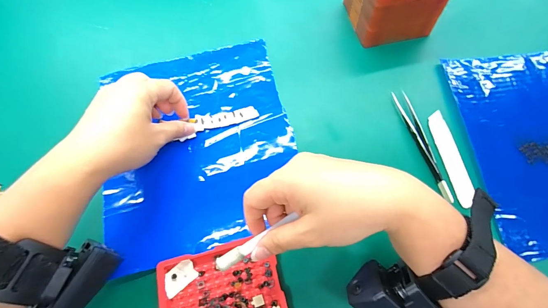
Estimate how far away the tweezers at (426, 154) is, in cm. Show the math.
Edges: (393, 92), (451, 203)
Physical span across the view ≈ 12.7 cm
Apparent span = √((451 − 393)² + (203 − 92)²) = 125 px
Focal length ≈ 300 px
Depth = focal length × physical span / apparent span = 300 × 12.7 / 125 = 30.5 cm
